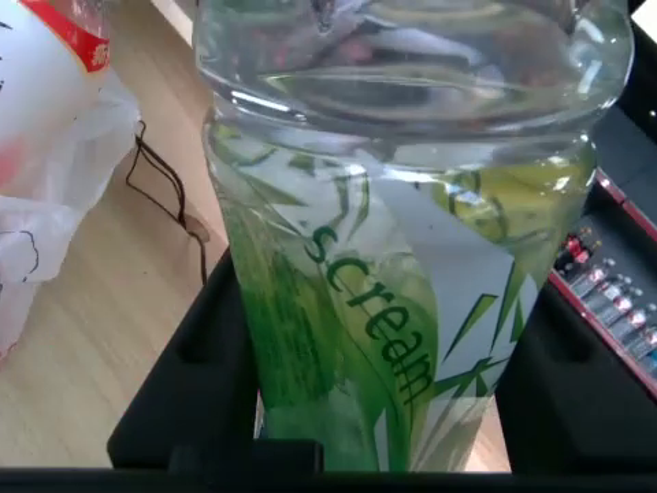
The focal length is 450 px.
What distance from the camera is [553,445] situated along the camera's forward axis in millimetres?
69

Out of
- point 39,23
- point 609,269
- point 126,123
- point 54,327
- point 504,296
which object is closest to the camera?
point 504,296

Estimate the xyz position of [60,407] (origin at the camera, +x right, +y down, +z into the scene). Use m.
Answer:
(-0.157, 0.095, 0.266)

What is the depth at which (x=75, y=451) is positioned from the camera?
25.4cm

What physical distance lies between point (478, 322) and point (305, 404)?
0.036m

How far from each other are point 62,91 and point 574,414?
0.795 ft

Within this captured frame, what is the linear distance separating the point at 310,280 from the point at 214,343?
26mm

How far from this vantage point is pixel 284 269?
0.073 metres

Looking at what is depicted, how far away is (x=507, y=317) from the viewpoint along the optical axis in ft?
0.246

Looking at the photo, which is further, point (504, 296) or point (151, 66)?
point (151, 66)

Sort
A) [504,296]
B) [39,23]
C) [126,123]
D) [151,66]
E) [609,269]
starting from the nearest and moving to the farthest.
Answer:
[504,296] < [39,23] < [126,123] < [151,66] < [609,269]

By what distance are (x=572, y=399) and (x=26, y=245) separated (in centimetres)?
27.1

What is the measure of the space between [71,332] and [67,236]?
0.249 ft

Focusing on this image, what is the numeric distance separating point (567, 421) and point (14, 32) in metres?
0.240

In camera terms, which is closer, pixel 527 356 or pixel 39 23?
pixel 527 356

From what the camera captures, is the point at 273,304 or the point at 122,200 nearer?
the point at 273,304

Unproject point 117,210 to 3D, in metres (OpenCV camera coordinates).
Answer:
(-0.213, -0.036, 0.456)

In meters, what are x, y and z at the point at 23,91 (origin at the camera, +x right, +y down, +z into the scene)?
(-0.137, -0.070, 0.204)

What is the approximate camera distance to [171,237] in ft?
1.631

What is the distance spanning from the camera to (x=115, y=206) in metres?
0.459

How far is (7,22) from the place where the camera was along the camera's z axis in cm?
19.0

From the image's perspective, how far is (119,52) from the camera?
0.588 meters

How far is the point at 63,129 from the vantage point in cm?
23.9
